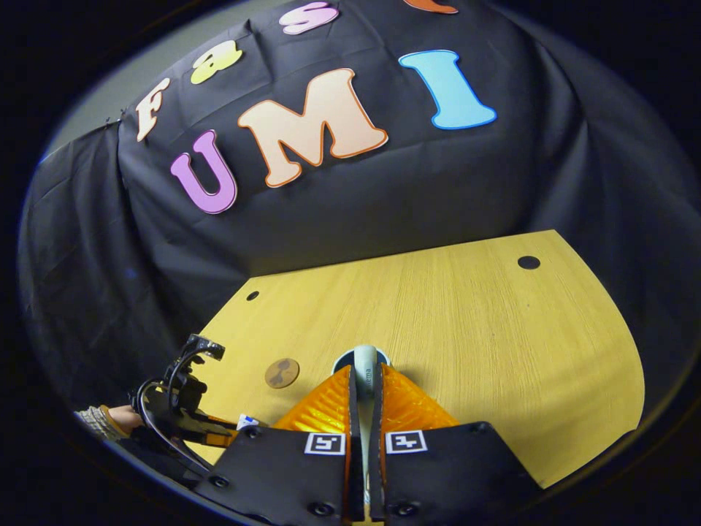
How far is the coaster seen at 282,372 from me, looking through this camera?
About 417 millimetres
What depth does the camera see the spot at 356,309 at?
About 531 millimetres
Can you tell how far the spot at 474,383 is from the camera?
About 257 millimetres
distance from camera to the slim pale toothbrush handle seen at 365,369?
About 130 millimetres
Under 110 millimetres from the camera, the spot at 478,388?
No
